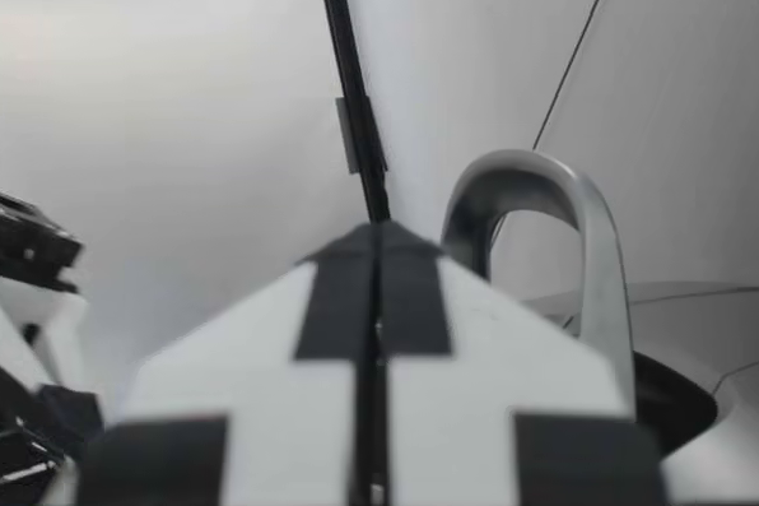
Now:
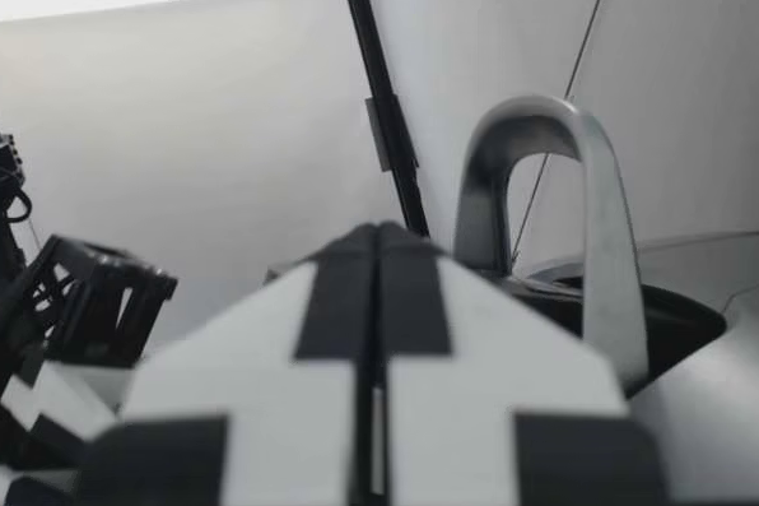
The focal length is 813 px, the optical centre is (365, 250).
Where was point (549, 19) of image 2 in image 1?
[534, 38]
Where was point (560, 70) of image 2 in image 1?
[542, 91]
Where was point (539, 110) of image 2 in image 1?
[533, 167]
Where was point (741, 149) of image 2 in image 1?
[728, 194]
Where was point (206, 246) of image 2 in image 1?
[164, 240]
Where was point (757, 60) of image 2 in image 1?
[751, 106]
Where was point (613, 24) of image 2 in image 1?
[601, 51]
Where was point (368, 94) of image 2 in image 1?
[339, 94]
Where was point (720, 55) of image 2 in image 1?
[712, 96]
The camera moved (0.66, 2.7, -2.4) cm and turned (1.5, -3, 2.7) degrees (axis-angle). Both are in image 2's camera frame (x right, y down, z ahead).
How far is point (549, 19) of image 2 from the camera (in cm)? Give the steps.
Match in image 1: (534, 38)
Lens distortion: small
With the camera's turn undone = (534, 38) rotated by (-1.5, 3, -2.7) degrees = (568, 49)
Shift in y = 49 − 19 = 30 px
Pixels from centre = 49 − 250 = -201 px
Depth = (focal length × move down − pixels from centre × move ahead) / shift = (813 × 2.7 − (-201) × (-2.4)) / 30 = (2195.1 − 482.4) / 30 = 1712.7 / 30 = 57.1 cm
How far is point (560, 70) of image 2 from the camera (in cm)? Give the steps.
Match in image 1: (542, 91)
Lens distortion: small
With the camera's turn undone = (542, 91) rotated by (-1.5, 3, -2.7) degrees = (579, 102)
Shift in y = 102 − 70 = 32 px
Pixels from centre = 102 − 250 = -148 px
Depth = (focal length × move down − pixels from centre × move ahead) / shift = (813 × 2.7 − (-148) × (-2.4)) / 32 = (2195.1 − 355.2) / 32 = 1839.9 / 32 = 57.5 cm
